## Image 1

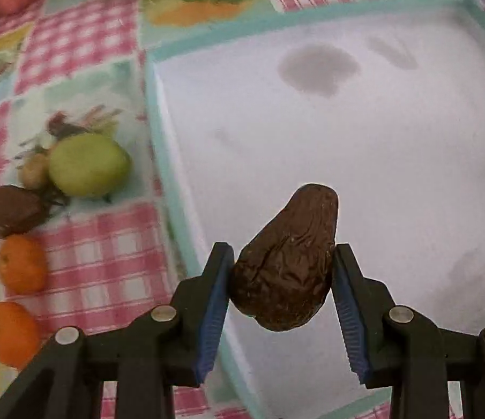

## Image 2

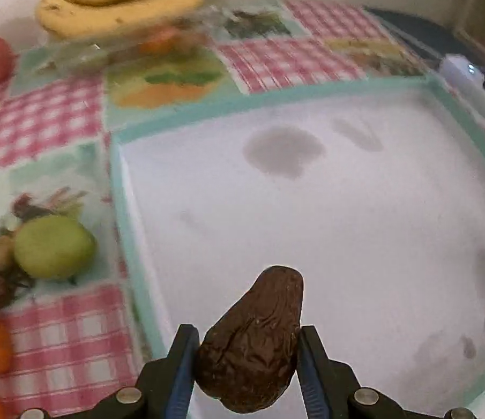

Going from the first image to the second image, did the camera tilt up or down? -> Up.
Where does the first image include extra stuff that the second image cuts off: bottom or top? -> Bottom.
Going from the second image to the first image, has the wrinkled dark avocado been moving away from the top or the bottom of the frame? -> The bottom.
